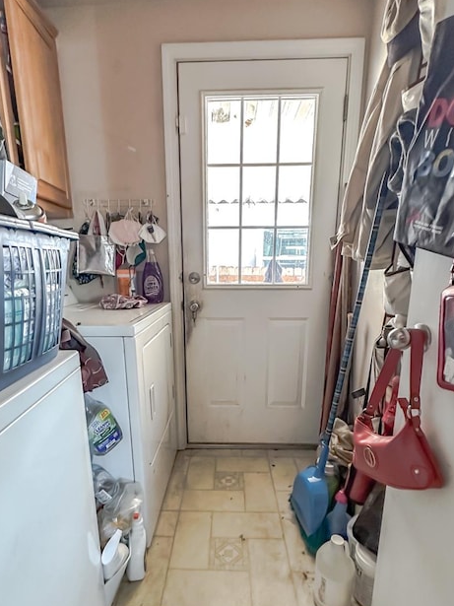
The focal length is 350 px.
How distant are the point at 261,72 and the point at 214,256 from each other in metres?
0.93

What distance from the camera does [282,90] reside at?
1927mm

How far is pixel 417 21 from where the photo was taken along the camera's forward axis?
1101 millimetres

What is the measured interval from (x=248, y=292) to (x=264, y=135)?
82 centimetres

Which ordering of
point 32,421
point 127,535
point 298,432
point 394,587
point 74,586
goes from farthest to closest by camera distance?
point 298,432
point 127,535
point 394,587
point 74,586
point 32,421

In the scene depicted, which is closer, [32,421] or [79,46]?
[32,421]

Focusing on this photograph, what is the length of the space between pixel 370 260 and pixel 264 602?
1.26 meters

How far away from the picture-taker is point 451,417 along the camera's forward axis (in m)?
0.72

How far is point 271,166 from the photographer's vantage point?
1976mm

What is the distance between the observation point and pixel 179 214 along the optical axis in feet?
6.53

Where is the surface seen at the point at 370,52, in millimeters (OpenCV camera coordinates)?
(701, -1209, 1907)

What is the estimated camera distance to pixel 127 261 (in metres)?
1.95

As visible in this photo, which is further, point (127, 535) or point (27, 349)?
point (127, 535)

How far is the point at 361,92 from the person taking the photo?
6.33 feet

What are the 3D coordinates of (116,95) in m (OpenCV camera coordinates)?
(-0.59, -1.07, 1.96)

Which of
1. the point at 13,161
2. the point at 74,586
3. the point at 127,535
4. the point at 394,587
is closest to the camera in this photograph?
the point at 74,586

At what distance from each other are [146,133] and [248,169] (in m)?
0.58

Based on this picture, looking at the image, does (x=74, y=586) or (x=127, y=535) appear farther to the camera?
(x=127, y=535)

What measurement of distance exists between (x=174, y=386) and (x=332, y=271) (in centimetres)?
113

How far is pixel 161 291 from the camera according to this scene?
1987mm

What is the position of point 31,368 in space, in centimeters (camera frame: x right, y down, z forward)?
(-39, 13, 67)

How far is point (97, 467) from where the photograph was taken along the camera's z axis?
126 centimetres

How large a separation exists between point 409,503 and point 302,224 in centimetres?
149
